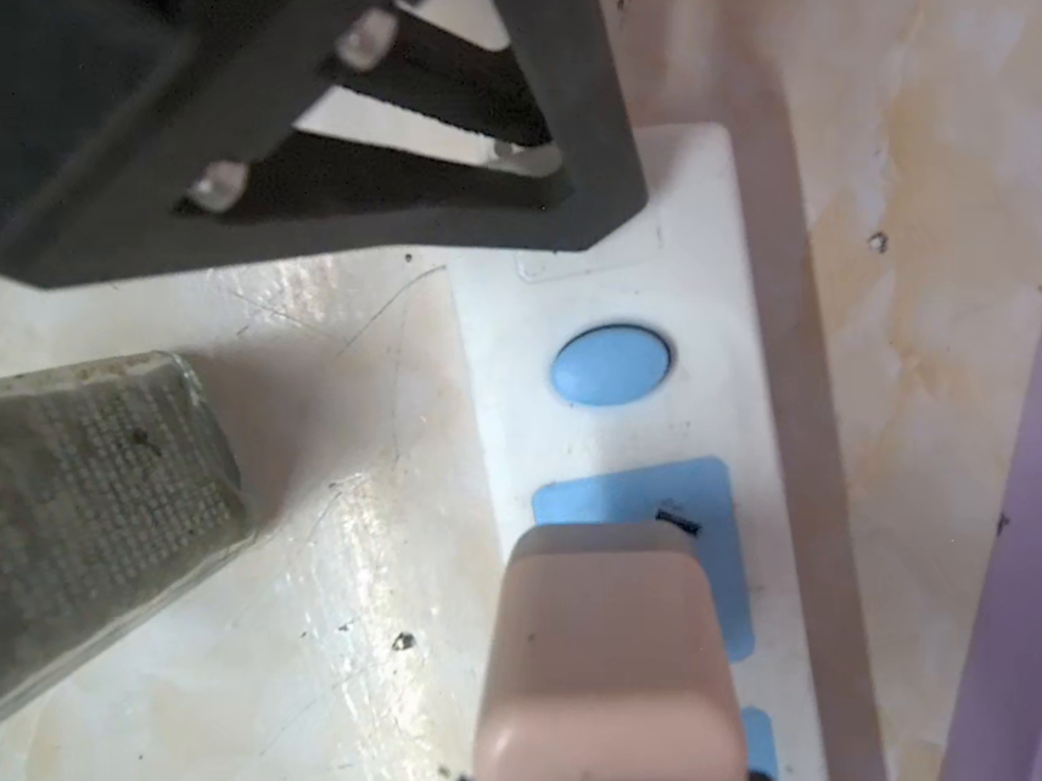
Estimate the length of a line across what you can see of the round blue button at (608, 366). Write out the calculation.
Real span: about 1.9 cm
Edge pixels: (553, 366), (670, 366)
Span in the image = 670 - 553 = 117 px
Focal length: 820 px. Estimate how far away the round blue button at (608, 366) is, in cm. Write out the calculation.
Distance = focal length * real span / span in the image = 820 * 1.9 / 117 = 13.3 cm
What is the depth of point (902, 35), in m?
0.16
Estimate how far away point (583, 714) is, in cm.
7.4
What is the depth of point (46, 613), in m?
0.11
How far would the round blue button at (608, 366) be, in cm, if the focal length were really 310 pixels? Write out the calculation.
Distance = focal length * real span / span in the image = 310 * 1.9 / 117 = 5.0 cm
